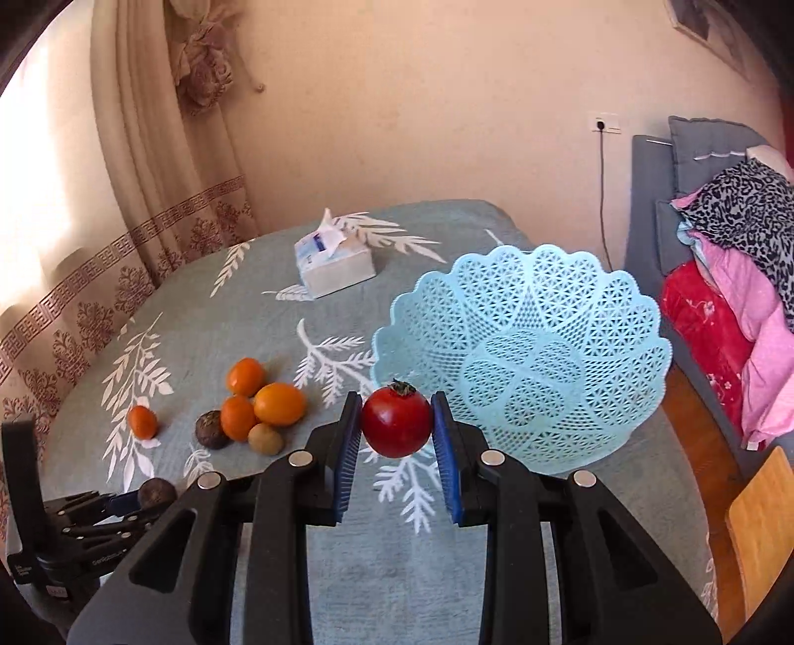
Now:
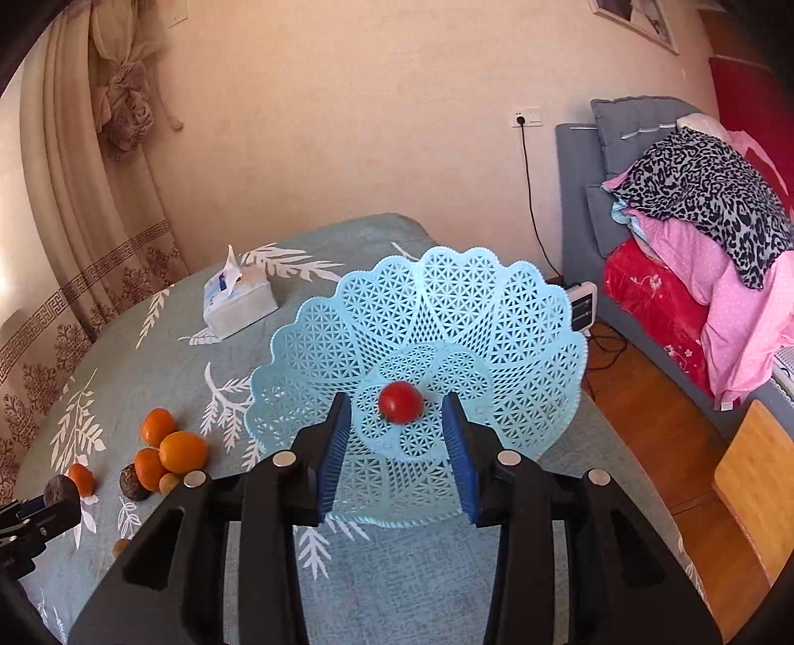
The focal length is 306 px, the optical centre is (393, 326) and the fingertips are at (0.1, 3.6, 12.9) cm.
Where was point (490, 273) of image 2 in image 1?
[592, 276]
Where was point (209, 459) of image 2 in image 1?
[306, 412]
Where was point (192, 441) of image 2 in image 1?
[292, 393]
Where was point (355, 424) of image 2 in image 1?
[462, 394]
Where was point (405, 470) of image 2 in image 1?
[510, 437]
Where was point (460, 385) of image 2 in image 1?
[559, 370]
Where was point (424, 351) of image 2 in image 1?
[527, 336]
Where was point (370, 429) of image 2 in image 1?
[477, 398]
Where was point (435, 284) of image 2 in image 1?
[542, 277]
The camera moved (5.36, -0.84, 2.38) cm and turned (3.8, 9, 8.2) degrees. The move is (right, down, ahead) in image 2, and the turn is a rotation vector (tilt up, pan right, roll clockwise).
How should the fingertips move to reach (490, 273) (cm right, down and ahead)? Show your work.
In image 1: (592, 276)
Lens distortion: too large to triangulate
Depth by eye ≈ 22.3 cm
Right of the camera ≈ 7.4 cm
Down from the camera ≈ -4.0 cm
Offset = (right, down, depth) - fingertips = (7.4, -4.0, 22.3) - (0.1, 3.6, 12.9) = (7.3, -7.6, 9.4) cm
Would closing now pinch that exact spot? no
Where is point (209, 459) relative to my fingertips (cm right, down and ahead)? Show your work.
In image 1: (306, 412)
Lens distortion: too large to triangulate
Depth by eye ≈ 20.5 cm
Right of the camera ≈ -15.4 cm
Down from the camera ≈ 11.2 cm
Offset = (right, down, depth) - fingertips = (-15.4, 11.2, 20.5) - (0.1, 3.6, 12.9) = (-15.5, 7.6, 7.6) cm
Would closing now pinch that exact spot? no
